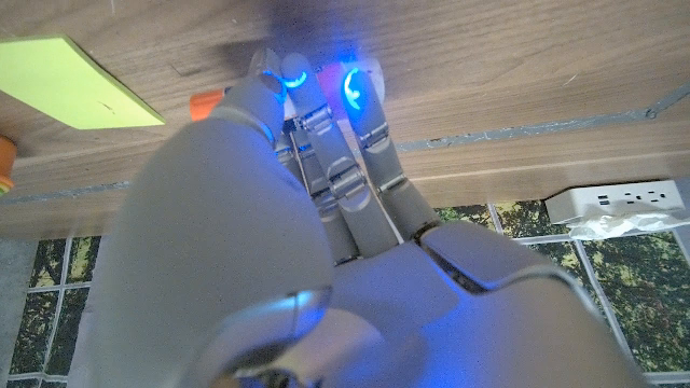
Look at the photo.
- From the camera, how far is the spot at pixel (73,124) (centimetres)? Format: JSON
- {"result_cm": 19.9}
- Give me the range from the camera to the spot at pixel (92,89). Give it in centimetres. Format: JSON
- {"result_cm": 16.3}
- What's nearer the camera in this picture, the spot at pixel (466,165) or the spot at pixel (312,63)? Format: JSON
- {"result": "spot at pixel (312,63)"}
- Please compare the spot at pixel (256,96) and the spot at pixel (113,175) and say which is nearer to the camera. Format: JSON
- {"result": "spot at pixel (256,96)"}
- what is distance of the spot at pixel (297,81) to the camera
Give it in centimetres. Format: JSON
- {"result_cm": 11.4}
